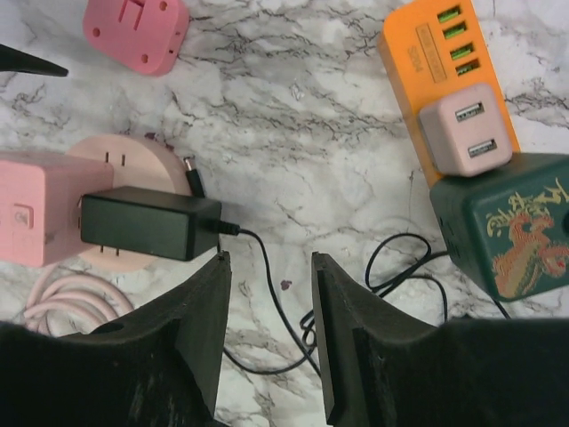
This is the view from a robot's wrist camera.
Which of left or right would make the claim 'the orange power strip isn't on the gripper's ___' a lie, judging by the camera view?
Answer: Right
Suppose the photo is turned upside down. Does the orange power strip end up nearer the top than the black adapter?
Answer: No
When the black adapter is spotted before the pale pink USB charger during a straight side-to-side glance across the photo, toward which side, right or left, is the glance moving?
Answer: Right
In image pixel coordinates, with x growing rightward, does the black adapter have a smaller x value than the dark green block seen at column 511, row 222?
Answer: Yes
